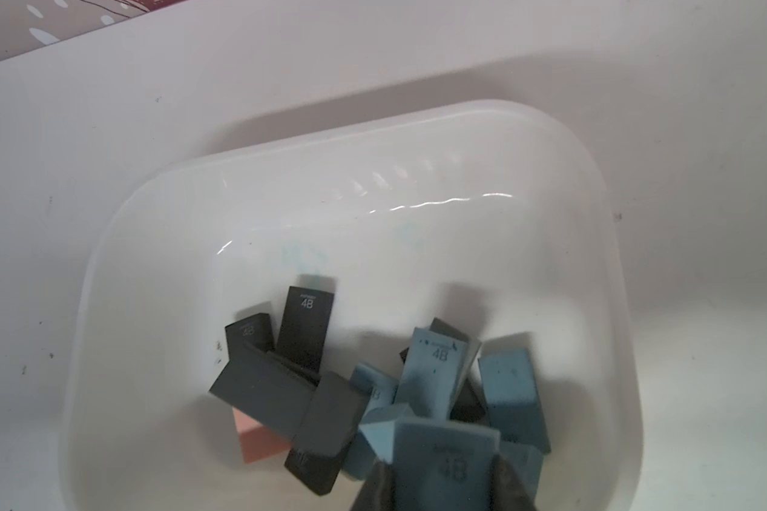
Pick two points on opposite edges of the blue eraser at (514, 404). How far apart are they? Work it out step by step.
Physical span ≈ 2.4 cm
Edges: (488, 411), (538, 399)
Span in pixels = √((538 - 488)² + (411 - 399)²) = 51 px
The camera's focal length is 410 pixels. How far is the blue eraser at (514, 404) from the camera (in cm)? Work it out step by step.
Depth = focal length · physical span / span in pixels = 410 · 2.4 / 51 = 19.3 cm
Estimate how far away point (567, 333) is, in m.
0.197
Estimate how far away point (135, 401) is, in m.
0.211
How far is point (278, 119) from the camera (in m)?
0.278
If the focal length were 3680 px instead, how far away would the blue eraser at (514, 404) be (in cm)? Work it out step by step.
Depth = focal length · physical span / span in pixels = 3680 · 2.4 / 51 = 173.2 cm
